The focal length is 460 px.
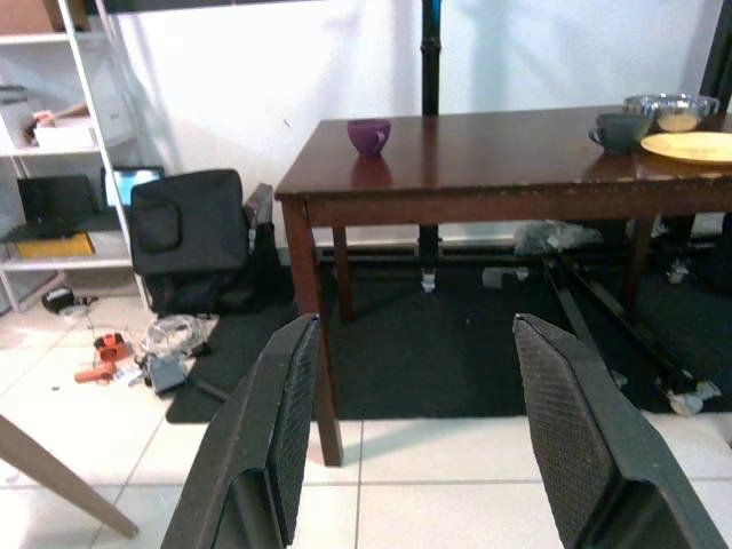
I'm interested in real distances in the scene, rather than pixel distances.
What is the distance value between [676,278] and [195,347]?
1.544 meters

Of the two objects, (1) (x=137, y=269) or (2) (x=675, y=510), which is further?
(1) (x=137, y=269)

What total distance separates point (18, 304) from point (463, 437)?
1602 mm

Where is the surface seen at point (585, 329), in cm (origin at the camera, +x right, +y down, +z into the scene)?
(54.5, 15.7, 117.2)

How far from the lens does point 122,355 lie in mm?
1363

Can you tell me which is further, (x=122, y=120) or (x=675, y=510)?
(x=122, y=120)

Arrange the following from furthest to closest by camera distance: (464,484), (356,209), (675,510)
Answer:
1. (464,484)
2. (356,209)
3. (675,510)

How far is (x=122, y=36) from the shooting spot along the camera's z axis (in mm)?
1475

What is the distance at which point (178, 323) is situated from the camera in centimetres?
149.2

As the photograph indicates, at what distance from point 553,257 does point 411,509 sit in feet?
3.094

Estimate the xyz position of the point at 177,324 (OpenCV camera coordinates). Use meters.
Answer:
(-0.618, 0.181, 1.489)

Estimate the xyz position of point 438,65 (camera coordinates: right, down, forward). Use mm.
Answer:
(195, -572, 1308)

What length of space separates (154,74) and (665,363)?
1691mm

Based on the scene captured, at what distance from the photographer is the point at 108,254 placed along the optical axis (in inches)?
61.19

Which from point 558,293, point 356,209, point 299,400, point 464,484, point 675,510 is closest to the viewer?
point 675,510

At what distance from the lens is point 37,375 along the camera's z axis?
1324mm

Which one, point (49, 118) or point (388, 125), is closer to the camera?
point (388, 125)

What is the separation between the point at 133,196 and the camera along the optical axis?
1.488 m

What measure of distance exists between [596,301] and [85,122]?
1588 mm

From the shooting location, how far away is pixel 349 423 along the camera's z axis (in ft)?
3.632

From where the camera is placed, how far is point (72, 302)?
5.362 feet

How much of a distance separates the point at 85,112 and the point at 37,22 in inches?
9.81

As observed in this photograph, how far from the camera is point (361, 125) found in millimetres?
855
